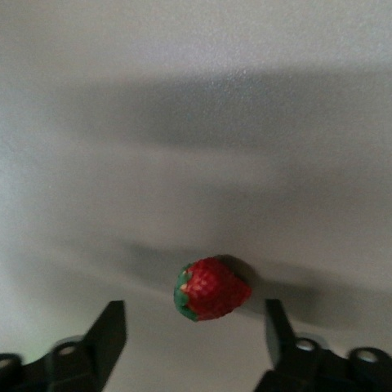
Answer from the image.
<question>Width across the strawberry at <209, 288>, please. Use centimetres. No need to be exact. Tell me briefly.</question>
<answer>Something like 3 centimeters.</answer>
